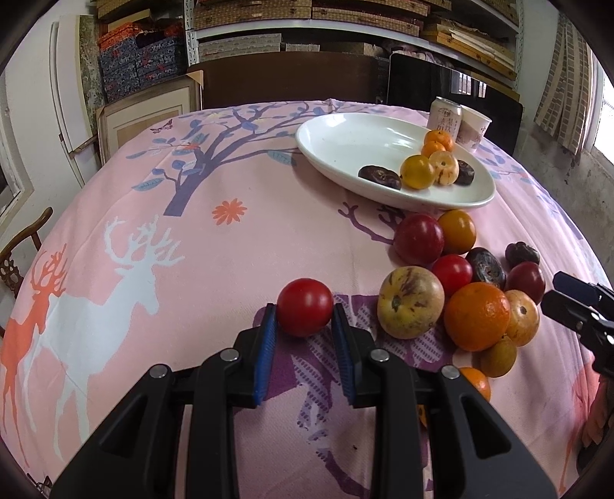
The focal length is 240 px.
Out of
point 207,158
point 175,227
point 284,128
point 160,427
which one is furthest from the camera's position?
point 284,128

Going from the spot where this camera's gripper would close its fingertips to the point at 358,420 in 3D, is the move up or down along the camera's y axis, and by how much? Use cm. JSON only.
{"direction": "down", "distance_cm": 5.2}

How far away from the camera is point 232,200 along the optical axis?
0.215 m

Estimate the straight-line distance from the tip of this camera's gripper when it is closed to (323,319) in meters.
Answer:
0.022

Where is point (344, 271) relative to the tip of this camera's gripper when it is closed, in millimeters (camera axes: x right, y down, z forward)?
(29, -22, 32)

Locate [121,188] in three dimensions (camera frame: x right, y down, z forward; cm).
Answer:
(-23.8, -8.4, 23.3)

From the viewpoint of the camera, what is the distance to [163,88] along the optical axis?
2.501ft

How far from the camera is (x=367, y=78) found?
2.832 feet

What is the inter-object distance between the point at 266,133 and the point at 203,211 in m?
0.195

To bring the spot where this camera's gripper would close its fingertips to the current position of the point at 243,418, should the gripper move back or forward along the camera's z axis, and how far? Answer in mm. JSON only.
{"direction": "back", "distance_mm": 33}

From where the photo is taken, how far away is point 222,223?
7.63 inches

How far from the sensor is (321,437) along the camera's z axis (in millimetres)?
92

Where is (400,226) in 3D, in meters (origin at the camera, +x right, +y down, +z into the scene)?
(0.070, -0.019, 0.160)

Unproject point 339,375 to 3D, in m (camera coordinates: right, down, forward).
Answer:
(0.020, 0.067, 0.116)

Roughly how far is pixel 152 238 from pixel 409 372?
0.702 ft

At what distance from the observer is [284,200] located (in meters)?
0.214

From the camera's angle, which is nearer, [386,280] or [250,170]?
[386,280]

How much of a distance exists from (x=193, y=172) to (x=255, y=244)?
0.156 meters

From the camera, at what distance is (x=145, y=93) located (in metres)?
0.755

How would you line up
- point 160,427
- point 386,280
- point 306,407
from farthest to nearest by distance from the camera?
point 386,280
point 306,407
point 160,427

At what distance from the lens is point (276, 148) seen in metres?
0.289

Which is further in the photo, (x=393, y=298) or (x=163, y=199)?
(x=163, y=199)

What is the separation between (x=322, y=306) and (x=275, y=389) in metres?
0.052

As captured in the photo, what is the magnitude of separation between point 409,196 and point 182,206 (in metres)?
0.209

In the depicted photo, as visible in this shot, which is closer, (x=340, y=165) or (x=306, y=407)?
(x=306, y=407)

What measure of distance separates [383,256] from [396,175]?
0.277 ft

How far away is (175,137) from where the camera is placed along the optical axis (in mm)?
358
